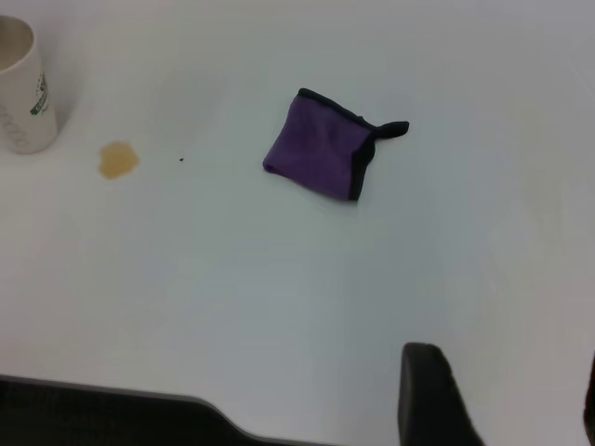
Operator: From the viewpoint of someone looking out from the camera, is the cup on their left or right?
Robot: Left.
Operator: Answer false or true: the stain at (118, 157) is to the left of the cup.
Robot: False.
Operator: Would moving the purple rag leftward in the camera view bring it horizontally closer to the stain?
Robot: Yes.
